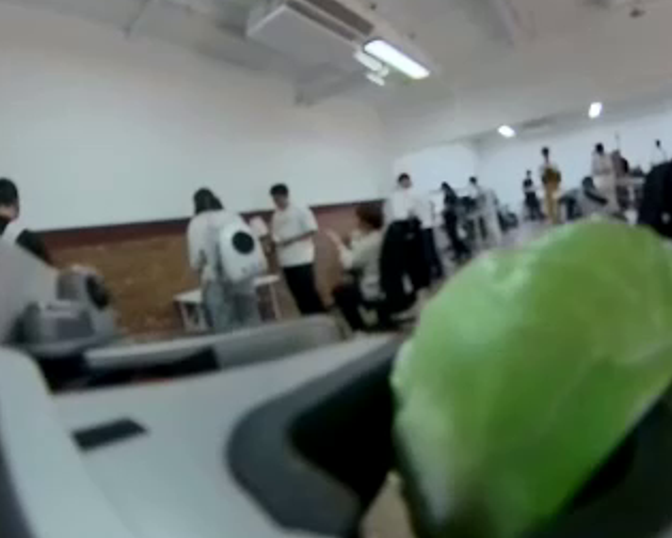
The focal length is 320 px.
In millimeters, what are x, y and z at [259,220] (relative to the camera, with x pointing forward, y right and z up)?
(3860, -887, 523)

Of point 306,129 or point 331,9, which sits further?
point 306,129

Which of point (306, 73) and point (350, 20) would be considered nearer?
point (350, 20)

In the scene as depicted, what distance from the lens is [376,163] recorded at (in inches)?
212.42

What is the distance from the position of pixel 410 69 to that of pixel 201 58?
2436mm

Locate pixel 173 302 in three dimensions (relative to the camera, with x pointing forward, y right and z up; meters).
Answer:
(3.290, -1.560, -0.351)

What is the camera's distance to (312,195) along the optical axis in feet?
14.699

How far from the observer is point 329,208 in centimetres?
467.5

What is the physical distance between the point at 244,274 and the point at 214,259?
26.3 cm

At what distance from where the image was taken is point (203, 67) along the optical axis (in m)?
3.256

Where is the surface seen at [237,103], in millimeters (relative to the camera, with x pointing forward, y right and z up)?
(3616, -1254, 1833)

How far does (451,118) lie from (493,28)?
1.630m

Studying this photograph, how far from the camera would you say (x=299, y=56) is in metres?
2.890

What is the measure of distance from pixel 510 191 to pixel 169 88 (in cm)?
588.3

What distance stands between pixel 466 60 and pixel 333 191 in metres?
2.991

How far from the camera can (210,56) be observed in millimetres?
3281

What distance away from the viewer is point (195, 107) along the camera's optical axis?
328.2cm

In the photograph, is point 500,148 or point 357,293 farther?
point 500,148

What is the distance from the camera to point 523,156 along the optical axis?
205.14 inches

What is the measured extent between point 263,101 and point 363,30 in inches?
70.10

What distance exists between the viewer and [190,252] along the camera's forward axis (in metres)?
2.698
